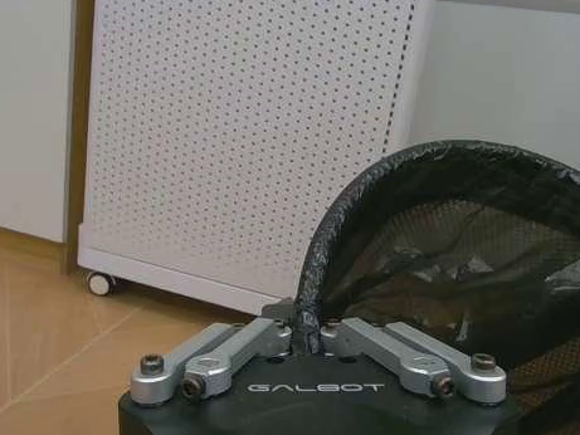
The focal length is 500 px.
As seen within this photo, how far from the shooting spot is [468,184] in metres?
0.251

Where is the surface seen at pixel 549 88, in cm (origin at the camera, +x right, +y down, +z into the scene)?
(59.7, -29.8, 114.1)

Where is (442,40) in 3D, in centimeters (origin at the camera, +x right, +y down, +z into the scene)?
(36.4, -42.4, 117.6)

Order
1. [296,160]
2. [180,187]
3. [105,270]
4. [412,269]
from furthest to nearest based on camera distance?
[105,270] > [180,187] > [296,160] > [412,269]

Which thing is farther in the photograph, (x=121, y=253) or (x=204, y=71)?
(x=121, y=253)

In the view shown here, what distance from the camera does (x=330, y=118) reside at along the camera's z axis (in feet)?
2.494

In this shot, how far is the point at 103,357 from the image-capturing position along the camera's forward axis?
0.787 metres

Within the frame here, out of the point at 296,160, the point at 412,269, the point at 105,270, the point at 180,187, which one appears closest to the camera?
the point at 412,269

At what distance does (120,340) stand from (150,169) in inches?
11.76

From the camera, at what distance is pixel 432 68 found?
1.183m

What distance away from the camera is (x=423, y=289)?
0.254 metres

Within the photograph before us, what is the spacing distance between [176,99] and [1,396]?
0.510m

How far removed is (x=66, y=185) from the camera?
3.116 feet

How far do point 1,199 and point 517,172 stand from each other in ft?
3.389

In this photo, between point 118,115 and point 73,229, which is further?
point 73,229

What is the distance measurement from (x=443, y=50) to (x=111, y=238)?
0.870m

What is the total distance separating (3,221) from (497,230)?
103.0 cm

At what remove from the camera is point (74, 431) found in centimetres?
63.1

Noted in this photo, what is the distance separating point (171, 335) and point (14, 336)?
25.4 centimetres

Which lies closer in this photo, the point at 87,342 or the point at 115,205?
the point at 87,342

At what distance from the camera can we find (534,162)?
24.6cm

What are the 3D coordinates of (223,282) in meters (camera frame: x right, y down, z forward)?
(-0.118, 0.114, 0.878)

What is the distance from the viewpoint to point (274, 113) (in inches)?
30.75
